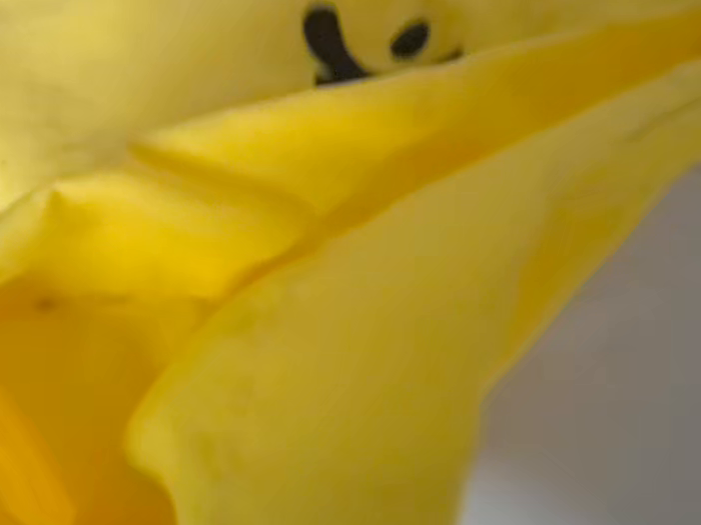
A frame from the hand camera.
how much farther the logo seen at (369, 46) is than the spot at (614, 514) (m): 0.022
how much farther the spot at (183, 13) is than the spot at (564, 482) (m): 0.031
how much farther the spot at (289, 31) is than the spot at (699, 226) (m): 0.027
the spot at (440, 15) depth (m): 0.138
